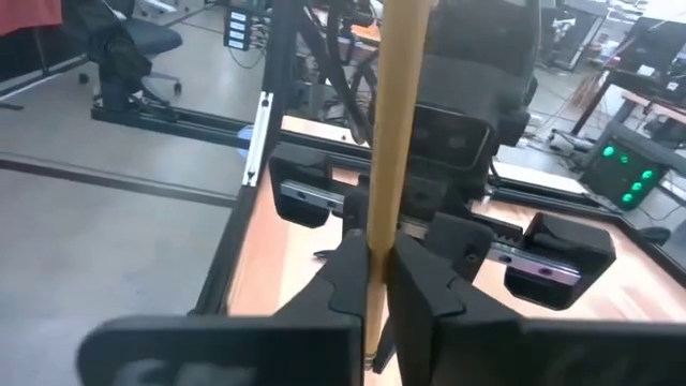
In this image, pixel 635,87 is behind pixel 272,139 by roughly 293 centimetres.
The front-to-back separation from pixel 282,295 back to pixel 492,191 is 31 centimetres.
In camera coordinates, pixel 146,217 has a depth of 166 centimetres.
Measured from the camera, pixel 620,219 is 71 centimetres away.
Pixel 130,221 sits 161 centimetres from the camera.
